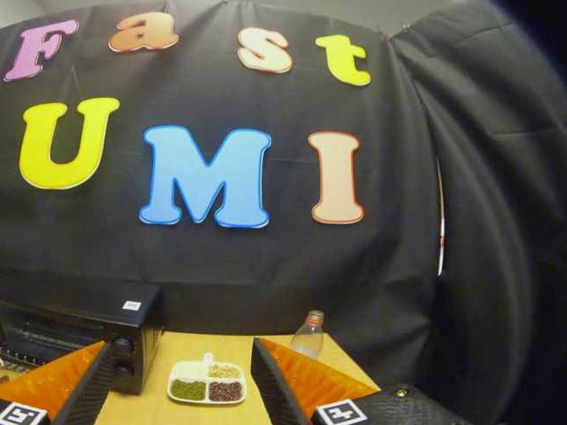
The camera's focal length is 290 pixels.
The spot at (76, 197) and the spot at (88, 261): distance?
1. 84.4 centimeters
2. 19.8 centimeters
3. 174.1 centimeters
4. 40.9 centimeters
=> 2. 19.8 centimeters
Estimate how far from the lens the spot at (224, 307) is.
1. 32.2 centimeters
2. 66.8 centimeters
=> 2. 66.8 centimeters
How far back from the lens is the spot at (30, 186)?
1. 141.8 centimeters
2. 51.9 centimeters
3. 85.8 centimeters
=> 2. 51.9 centimeters
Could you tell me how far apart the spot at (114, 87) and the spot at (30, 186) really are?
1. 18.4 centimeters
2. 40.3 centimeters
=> 2. 40.3 centimeters
